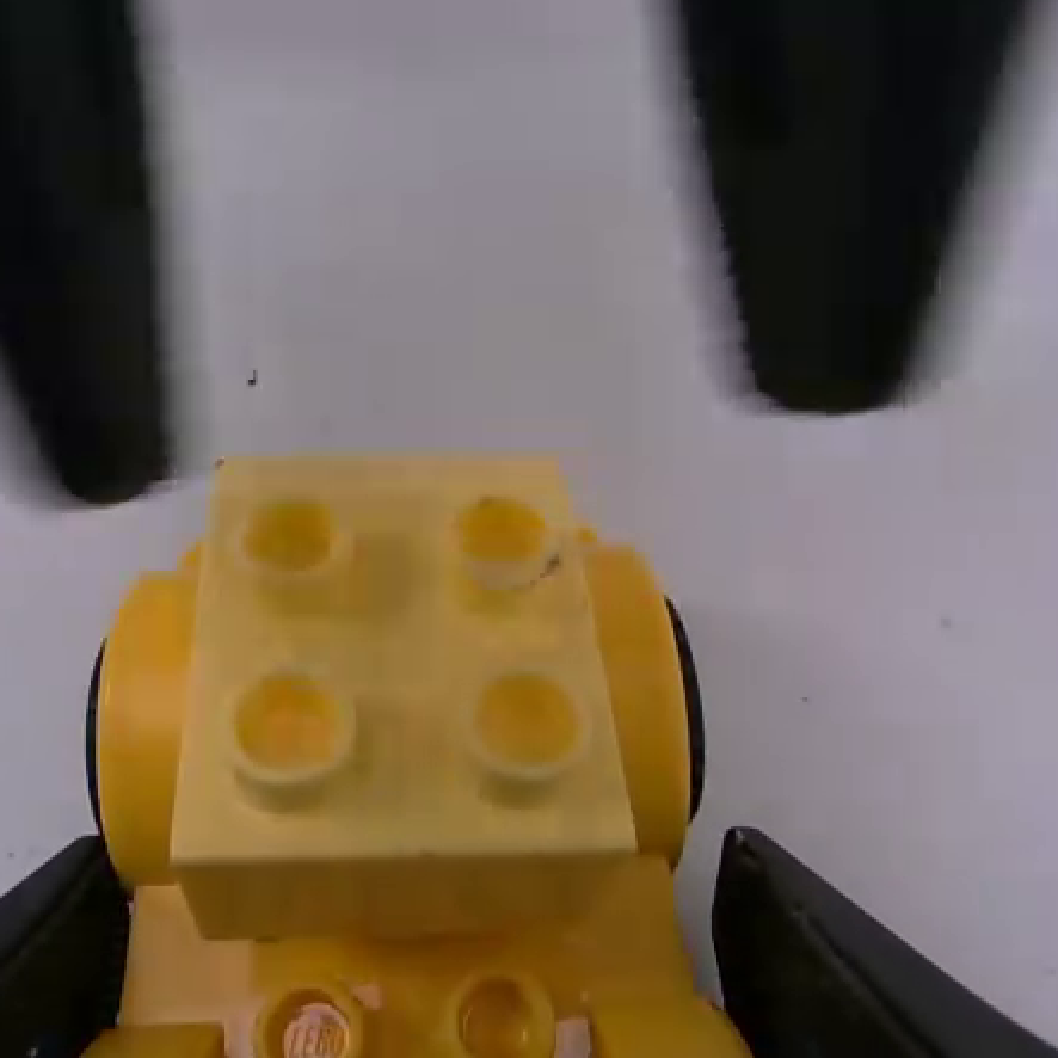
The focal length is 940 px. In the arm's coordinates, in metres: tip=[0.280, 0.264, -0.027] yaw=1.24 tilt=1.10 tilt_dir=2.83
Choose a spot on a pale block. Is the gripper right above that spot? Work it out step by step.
Pale block: pixel (404, 760)
Spot straight below the gripper: (415, 887)
Gap right in the image ≈ 0.001 m
Gap up in the image ≈ 0.001 m
Image right, in the arm's axes = (cos(yaw), sin(yaw)) = (cos(1.24), sin(1.24)) = (0.325, 0.946)
Image up, in the arm's axes = (-sin(yaw), cos(yaw)) = (-0.946, 0.325)
Move = gap right × image right + gap up × image up = 0.001 × (0.325, 0.946) + 0.001 × (-0.946, 0.325) = (-0.001, 0.001) m
Goal = tip + move = (0.280, 0.264) + (-0.001, 0.001) = (0.279, 0.265) m
Length of the move = √((-0.001)² + 0.001²) = 0.001 m
Lined up (within 0.02 m)? 0.001 < 0.02, so yes
